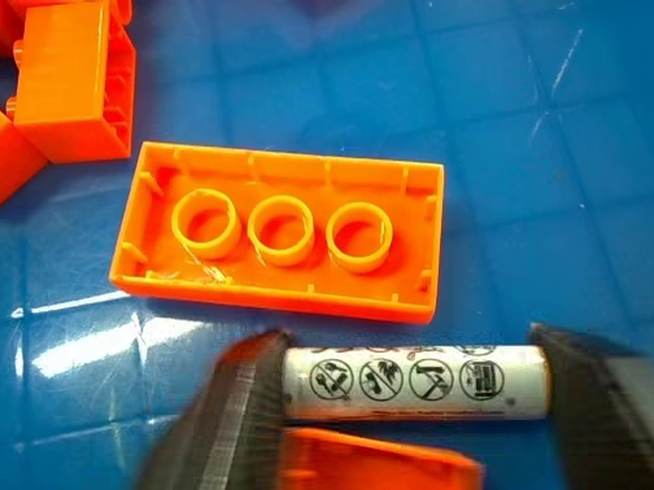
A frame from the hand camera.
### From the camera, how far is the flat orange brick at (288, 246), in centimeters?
Approx. 11.4 centimeters

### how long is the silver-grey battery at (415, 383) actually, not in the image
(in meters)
Approx. 0.048 meters

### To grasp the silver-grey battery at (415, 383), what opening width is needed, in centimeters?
Approx. 1.3 centimeters

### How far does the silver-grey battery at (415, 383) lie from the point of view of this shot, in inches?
Approx. 3.8 inches

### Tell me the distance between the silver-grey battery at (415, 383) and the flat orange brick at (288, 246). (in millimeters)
Approx. 41 millimeters

